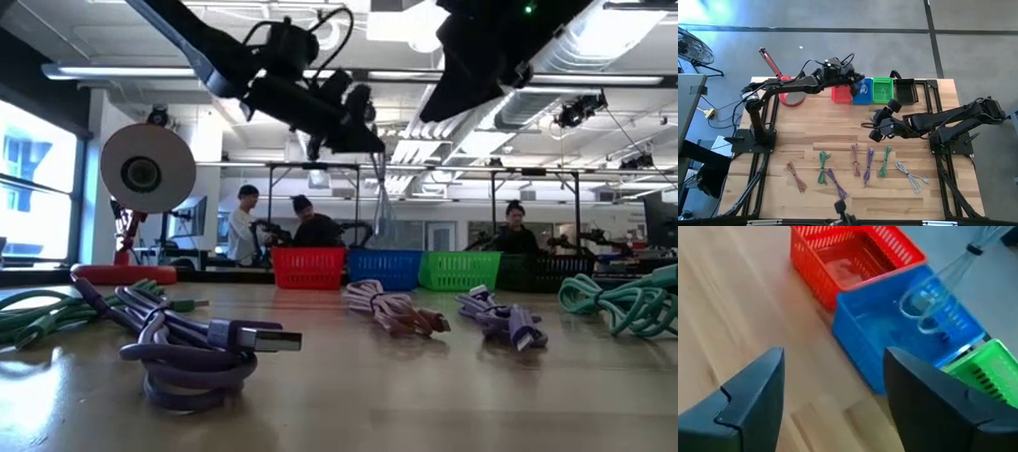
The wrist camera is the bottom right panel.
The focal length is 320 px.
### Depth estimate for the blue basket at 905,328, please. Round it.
40 cm

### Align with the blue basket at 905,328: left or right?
right

